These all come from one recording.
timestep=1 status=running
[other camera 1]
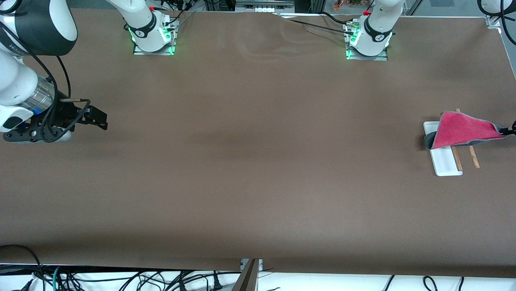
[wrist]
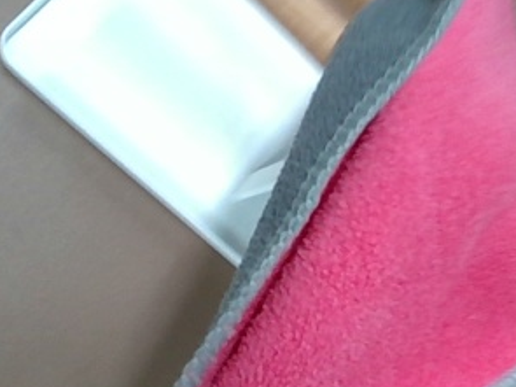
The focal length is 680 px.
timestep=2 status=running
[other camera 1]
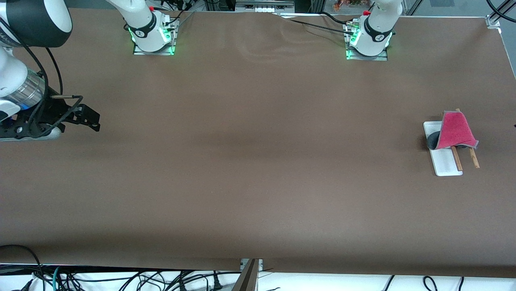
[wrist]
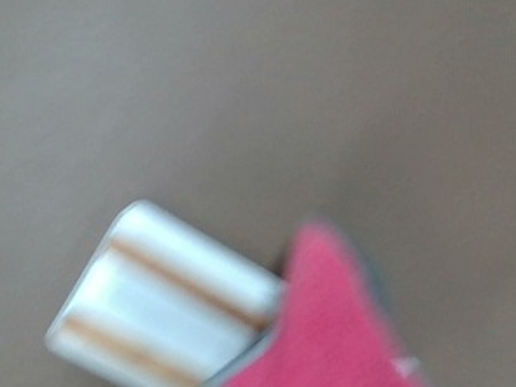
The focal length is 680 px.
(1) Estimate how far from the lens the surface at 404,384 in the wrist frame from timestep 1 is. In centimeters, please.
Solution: 18
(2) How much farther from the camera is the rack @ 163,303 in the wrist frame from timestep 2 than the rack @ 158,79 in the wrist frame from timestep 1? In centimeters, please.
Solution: 15
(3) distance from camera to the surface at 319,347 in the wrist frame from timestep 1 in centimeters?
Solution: 17
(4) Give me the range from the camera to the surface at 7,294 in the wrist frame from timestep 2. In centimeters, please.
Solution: 43
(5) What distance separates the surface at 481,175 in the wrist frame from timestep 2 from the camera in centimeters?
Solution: 51
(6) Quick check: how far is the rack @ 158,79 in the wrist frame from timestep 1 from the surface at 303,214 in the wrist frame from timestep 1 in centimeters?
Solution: 17
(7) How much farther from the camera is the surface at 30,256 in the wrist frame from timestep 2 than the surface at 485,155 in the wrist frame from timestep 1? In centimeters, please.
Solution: 24
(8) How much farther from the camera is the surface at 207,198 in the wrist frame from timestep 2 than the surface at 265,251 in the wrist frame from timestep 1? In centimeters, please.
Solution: 31
